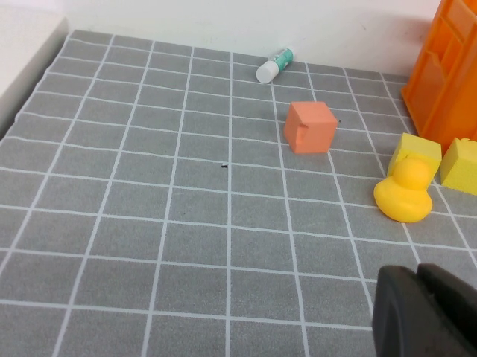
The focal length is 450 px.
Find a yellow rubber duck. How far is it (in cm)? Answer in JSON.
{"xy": [401, 196], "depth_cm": 38.1}
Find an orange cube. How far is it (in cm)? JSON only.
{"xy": [310, 126], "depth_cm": 42.4}
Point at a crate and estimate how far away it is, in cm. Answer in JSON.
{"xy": [440, 93], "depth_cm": 44.9}
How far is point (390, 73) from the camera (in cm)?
60.8
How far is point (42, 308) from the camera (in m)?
0.28
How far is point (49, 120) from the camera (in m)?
0.43
